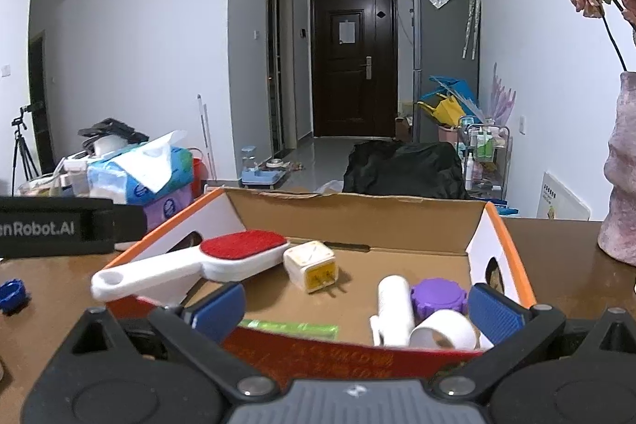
Tell me the distance between the camera and the purple cap. [meters]

0.295 m from the camera.

Distance of the adapter from the lens, in meters?

Close to 0.319 m.

the adapter, width
[meters]

0.053 m

How far into the scene is the brush, counting from the camera, in meters?

Depth: 0.274 m.

